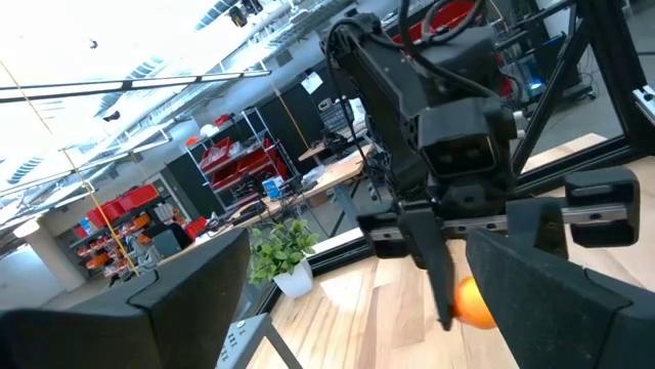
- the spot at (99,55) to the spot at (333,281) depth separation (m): 2.80
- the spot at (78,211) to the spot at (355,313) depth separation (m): 3.86
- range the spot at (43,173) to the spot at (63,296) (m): 1.60
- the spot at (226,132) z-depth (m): 4.93
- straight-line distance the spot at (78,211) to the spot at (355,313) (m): 5.16
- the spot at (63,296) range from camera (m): 4.18
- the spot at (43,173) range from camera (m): 4.23
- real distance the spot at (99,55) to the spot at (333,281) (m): 4.05
